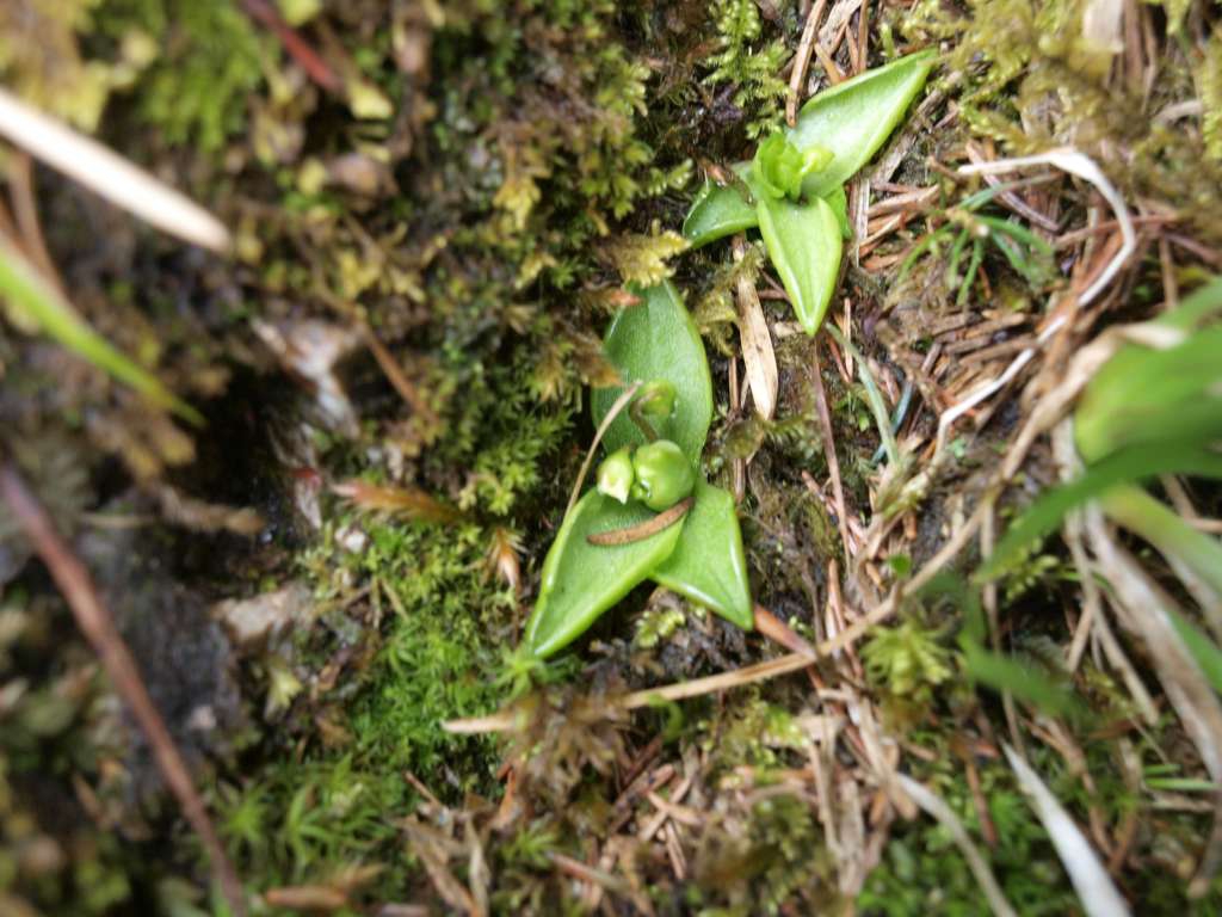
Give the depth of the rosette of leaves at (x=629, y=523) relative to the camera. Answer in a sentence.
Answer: The rosette of leaves at (x=629, y=523) appears at a camera distance of 5.3 inches.
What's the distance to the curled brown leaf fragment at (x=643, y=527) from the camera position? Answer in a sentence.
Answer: The image puts the curled brown leaf fragment at (x=643, y=527) at a depth of 5.2 inches.
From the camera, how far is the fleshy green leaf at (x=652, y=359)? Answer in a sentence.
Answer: From the lens, the fleshy green leaf at (x=652, y=359) is about 5.5 inches away.
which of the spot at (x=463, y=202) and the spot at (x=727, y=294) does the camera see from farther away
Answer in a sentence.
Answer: Between the spot at (x=727, y=294) and the spot at (x=463, y=202), the one that lies farther from the camera is the spot at (x=727, y=294).
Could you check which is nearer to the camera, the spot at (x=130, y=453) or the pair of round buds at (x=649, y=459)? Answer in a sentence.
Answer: Of the pair of round buds at (x=649, y=459) and the spot at (x=130, y=453), the one nearer the lens is the spot at (x=130, y=453).
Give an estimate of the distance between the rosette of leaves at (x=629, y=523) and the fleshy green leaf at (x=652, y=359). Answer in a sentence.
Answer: The estimated distance from the fleshy green leaf at (x=652, y=359) to the rosette of leaves at (x=629, y=523) is 0.8 inches.
